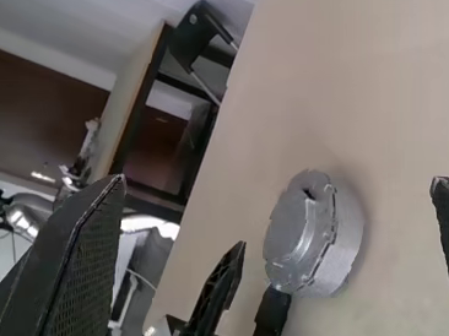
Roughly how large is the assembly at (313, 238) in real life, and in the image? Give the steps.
True span ≈ 9.6 cm
Opposite edges: (295, 296), (332, 177)
Span in the image = sqrt((332 - 295)^2 + (296 - 177)^2) = 125 px
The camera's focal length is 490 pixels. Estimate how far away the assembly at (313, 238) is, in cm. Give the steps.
Distance = focal length * true span / span in the image = 490 * 9.6 / 125 = 37.6 cm
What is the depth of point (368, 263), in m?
0.347
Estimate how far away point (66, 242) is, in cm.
7.7
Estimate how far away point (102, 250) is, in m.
0.087
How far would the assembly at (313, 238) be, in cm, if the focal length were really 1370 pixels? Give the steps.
Distance = focal length * true span / span in the image = 1370 * 9.6 / 125 = 105.2 cm
